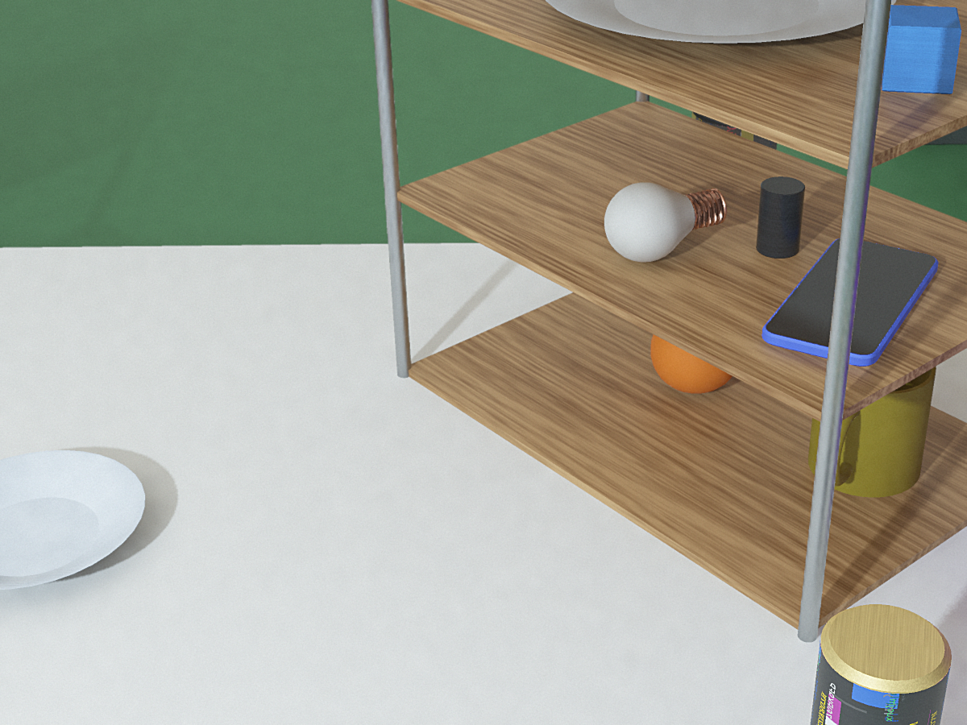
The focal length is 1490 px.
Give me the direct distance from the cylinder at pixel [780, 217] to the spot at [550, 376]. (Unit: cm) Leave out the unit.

27.0

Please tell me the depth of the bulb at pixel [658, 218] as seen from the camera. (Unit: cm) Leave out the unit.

100.0

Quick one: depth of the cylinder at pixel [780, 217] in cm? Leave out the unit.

101.7

